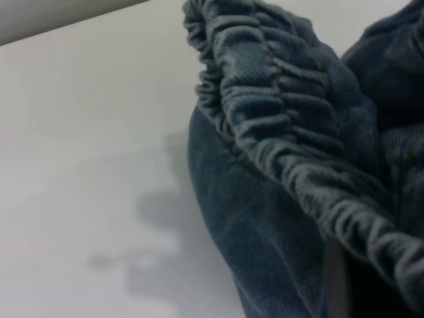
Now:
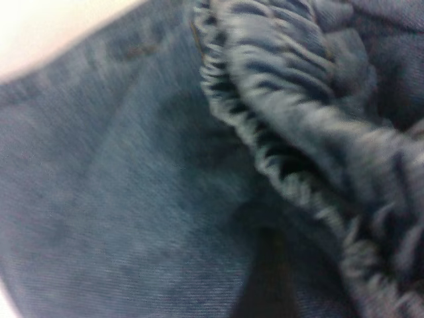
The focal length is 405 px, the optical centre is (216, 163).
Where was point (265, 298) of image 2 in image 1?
on the gripper
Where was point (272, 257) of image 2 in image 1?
on the gripper
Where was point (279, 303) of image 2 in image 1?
on the gripper
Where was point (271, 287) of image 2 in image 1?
on the gripper
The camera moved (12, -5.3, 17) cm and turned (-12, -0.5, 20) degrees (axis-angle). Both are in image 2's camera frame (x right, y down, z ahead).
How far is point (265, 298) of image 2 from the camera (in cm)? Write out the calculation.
Same point in image 1: it moves with the camera, so can't triangulate
Depth ≈ 8.8 cm
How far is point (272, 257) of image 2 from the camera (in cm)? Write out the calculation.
Same point in image 1: it moves with the camera, so can't triangulate
Depth ≈ 10.6 cm
